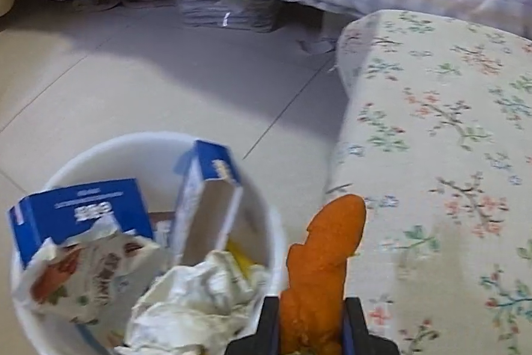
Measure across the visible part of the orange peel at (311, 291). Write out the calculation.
True size ≈ 1.8 cm
Edges: (286, 288), (344, 297)
Size in the image = √((344 − 286)² + (297 − 288)²) = 59 px
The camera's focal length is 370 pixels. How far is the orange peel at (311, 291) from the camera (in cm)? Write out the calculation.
Distance = focal length × true size ÷ size in the image = 370 × 1.8 ÷ 59 = 11.3 cm
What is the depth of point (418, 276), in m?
0.203
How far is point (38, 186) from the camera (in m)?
0.561
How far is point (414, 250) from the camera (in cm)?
21.3
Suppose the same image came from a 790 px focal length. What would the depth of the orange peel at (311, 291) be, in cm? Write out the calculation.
Distance = focal length × true size ÷ size in the image = 790 × 1.8 ÷ 59 = 24.1 cm
